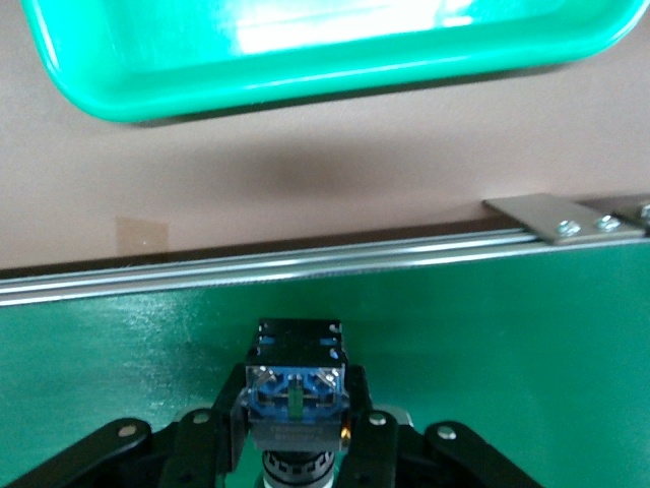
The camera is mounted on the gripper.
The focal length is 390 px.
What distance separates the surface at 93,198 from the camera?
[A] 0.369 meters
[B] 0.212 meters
B
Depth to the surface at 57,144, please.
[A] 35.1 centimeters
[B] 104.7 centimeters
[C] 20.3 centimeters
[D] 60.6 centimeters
C
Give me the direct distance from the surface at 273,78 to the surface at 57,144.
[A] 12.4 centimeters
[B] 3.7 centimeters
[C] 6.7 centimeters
A
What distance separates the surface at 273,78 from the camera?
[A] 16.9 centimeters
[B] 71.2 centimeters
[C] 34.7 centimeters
A
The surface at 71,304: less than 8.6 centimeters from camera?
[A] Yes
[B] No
B
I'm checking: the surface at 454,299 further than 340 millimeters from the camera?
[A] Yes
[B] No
B
